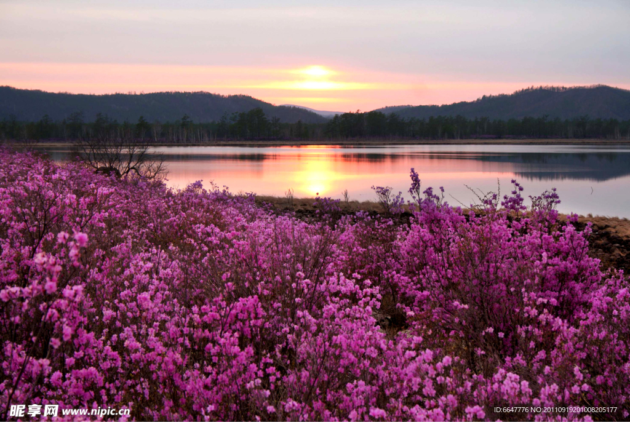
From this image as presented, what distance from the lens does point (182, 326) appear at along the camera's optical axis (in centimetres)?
384

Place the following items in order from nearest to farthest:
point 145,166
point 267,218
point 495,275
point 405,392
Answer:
point 405,392 < point 495,275 < point 267,218 < point 145,166

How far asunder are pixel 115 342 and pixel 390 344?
8.81 ft

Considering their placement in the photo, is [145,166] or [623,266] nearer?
[623,266]

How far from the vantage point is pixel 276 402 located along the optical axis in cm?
355

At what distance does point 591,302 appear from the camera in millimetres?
4934

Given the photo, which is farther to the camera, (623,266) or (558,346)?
(623,266)

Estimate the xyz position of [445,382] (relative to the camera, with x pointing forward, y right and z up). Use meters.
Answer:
(3.12, 0.96, -1.27)

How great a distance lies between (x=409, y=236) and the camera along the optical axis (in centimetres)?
628

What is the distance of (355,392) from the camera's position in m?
3.36

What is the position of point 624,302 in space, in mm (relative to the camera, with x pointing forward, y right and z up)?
(4824, 3535, -1050)

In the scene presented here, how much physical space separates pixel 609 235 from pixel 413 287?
26.8 feet

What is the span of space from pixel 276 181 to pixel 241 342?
29.9 meters

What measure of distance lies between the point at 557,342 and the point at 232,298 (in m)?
3.07

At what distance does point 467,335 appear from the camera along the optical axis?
14.3 ft

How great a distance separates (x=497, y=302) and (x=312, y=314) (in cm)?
206

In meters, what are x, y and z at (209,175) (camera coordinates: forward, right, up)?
(37.09, -9.26, 3.10)

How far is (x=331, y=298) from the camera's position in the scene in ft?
18.2

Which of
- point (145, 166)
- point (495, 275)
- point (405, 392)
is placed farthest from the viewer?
point (145, 166)

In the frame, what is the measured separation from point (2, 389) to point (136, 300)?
1.36 m

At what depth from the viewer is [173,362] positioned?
3303 mm

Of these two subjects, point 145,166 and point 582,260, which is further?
point 145,166

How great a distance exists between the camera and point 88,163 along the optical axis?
2205 centimetres
